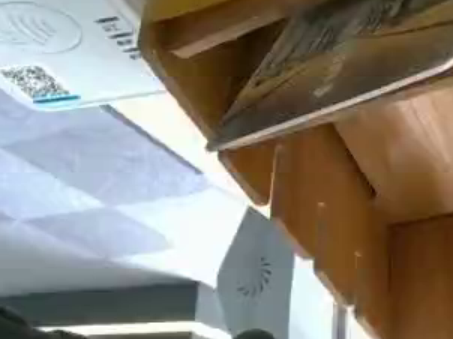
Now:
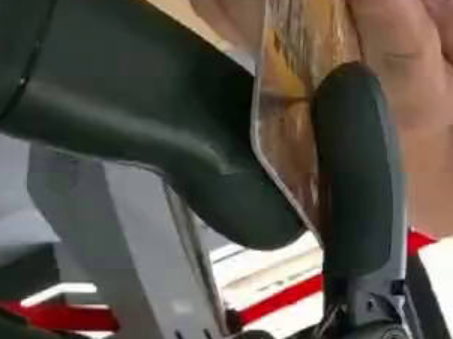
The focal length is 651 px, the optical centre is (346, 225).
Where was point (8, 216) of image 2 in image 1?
[169, 250]
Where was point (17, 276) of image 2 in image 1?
[158, 300]
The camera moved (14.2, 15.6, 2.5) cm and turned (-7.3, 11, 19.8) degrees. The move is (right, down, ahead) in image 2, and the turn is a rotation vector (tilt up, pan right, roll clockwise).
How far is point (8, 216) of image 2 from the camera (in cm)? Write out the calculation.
In image 1: (169, 250)
Lens distortion: small
Without the rotation = (169, 250) rotated by (7.3, -11, -19.8) degrees = (35, 252)
Parallax in y = 252 - 216 = 36 px
Pixels from centre = 252 - 225 = 27 px
Depth = (focal length × move down - pixels from centre × move ahead) / parallax = (651 × 15.6 - 27 × 2.5) / 36 = (10155.6 - 67.5) / 36 = 10088.1 / 36 = 280.2 cm
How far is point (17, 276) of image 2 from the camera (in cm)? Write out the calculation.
In image 1: (158, 300)
Lens distortion: small
Without the rotation = (158, 300) rotated by (7.3, -11, -19.8) degrees = (44, 306)
Parallax in y = 306 - 276 = 30 px
Pixels from centre = 306 - 225 = 81 px
Depth = (focal length × move down - pixels from centre × move ahead) / parallax = (651 × 15.6 - 81 × 2.5) / 30 = (10155.6 - 202.5) / 30 = 9953.1 / 30 = 331.8 cm
